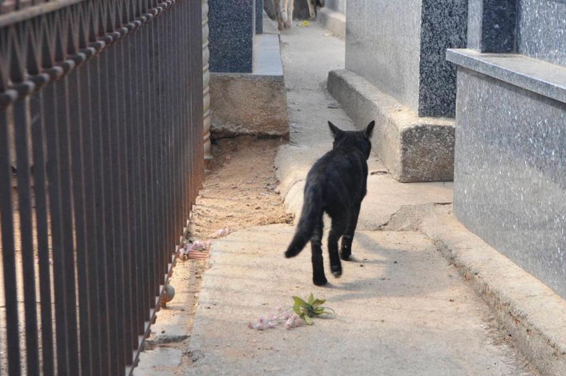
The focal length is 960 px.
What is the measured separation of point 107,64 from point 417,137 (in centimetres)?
371

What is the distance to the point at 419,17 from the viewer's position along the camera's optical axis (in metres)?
6.16

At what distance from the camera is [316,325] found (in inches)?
150

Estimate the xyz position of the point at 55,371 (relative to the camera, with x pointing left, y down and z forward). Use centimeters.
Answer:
(48, 39, 203)

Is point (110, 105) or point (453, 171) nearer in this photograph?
point (110, 105)

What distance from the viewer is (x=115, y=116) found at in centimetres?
262

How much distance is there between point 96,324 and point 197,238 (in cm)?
299

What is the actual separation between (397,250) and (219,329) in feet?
4.42

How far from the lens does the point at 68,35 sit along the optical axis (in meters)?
2.04

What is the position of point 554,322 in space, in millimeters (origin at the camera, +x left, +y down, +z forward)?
(-956, 474, 3350)

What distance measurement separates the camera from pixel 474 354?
137 inches

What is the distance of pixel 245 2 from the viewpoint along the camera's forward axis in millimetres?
7843

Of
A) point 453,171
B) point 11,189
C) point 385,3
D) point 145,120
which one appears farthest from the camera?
point 385,3

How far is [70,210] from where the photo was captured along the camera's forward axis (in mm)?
2038

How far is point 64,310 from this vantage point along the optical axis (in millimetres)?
1969

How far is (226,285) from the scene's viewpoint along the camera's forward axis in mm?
4212

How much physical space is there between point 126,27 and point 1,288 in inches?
73.2

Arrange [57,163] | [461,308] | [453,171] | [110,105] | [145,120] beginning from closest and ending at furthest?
[57,163]
[110,105]
[145,120]
[461,308]
[453,171]

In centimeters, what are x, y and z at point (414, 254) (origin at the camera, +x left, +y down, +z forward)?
(-64, 33, 467)

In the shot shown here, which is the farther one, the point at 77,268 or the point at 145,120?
the point at 145,120

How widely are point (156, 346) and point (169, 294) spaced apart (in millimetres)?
295

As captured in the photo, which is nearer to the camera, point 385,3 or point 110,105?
point 110,105

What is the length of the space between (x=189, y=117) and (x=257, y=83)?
9.20 ft
